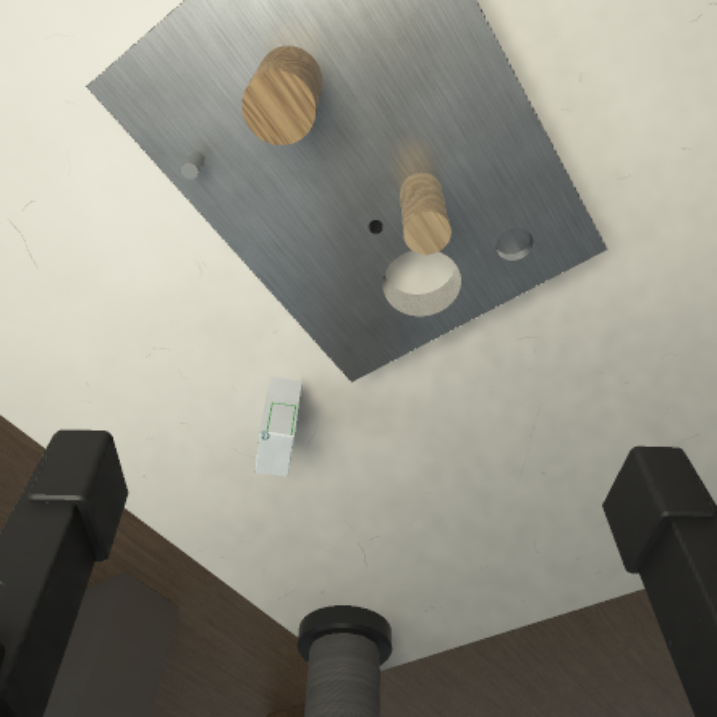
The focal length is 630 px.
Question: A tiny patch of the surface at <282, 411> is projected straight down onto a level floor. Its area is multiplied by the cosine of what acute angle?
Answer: 90°

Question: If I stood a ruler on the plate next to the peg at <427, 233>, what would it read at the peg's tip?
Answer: 2 inches

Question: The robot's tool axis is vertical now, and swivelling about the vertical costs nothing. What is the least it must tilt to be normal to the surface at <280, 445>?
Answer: 0°

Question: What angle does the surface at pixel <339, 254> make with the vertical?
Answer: 90°

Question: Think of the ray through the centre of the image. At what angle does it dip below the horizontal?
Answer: 52°

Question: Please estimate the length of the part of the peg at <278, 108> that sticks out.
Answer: 2 inches

